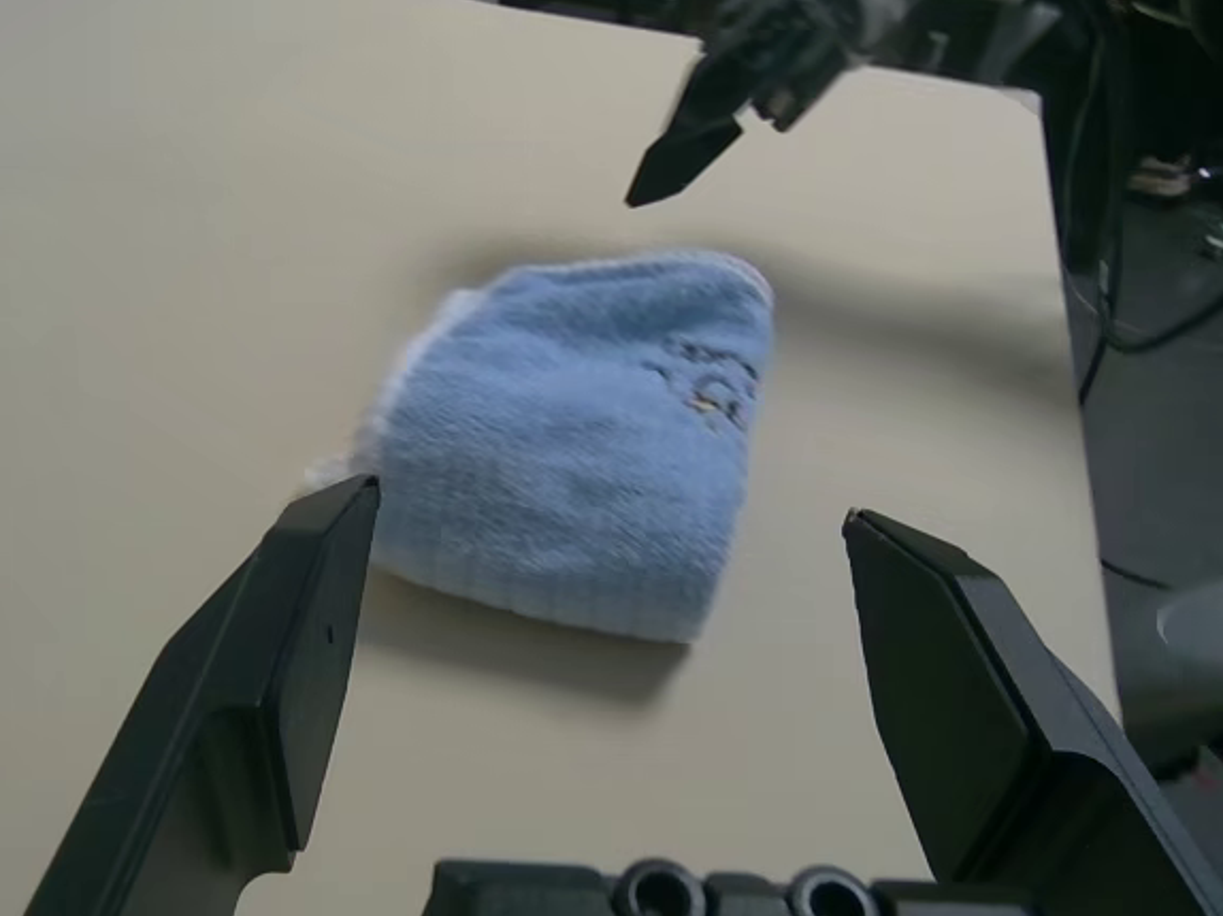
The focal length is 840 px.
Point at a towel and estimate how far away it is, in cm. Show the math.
Pixel: (550, 439)
Edges: (382, 390), (746, 458)
Size in the image = √((746 - 382)² + (458 - 390)²) = 370 px
True size ≈ 12.4 cm
Depth = focal length × true size / size in the image = 840 × 12.4 / 370 = 28.2 cm
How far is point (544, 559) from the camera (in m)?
0.257
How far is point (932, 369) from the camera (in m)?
0.382
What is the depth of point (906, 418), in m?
0.355
